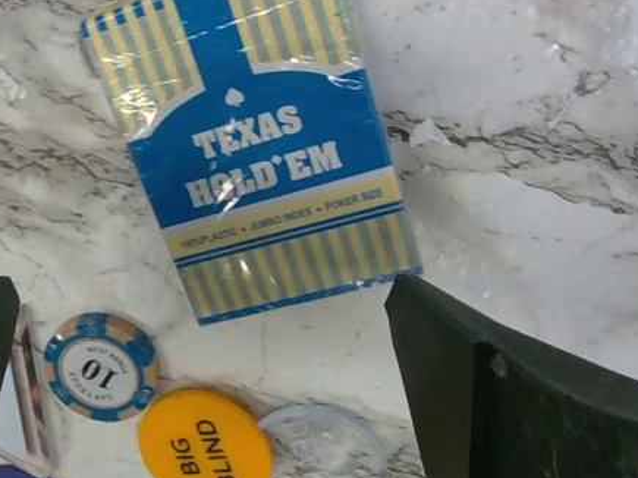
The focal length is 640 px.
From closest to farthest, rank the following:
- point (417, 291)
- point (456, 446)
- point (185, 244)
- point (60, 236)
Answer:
point (456, 446) < point (417, 291) < point (185, 244) < point (60, 236)

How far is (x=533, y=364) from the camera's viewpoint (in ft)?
0.314

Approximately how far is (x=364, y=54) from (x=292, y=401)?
0.116 m

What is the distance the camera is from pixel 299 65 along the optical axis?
6.02 inches

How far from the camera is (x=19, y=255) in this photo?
0.656ft

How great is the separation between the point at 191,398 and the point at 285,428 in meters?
0.033

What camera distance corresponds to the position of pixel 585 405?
7.7cm

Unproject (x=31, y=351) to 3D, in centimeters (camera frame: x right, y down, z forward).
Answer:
(-10.2, 4.0, 21.5)

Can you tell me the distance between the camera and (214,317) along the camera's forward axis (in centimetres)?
18.1

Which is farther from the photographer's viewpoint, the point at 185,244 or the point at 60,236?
the point at 60,236

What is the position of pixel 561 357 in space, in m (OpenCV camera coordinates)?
(0.035, 0.017, 0.101)

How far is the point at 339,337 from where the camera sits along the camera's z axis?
0.681 ft

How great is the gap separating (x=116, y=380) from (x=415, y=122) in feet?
0.419

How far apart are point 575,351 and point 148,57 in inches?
5.99

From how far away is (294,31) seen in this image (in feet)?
0.493

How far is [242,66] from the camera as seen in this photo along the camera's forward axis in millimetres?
153

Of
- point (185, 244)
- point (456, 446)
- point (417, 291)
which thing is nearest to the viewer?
point (456, 446)

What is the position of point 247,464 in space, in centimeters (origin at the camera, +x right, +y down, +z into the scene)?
(-2.5, 7.6, 21.7)

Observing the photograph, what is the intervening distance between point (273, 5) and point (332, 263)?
0.068 m

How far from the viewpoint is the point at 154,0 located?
148mm

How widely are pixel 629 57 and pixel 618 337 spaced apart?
8.3 cm

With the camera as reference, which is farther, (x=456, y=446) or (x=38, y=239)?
(x=38, y=239)

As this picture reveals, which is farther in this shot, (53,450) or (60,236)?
(53,450)
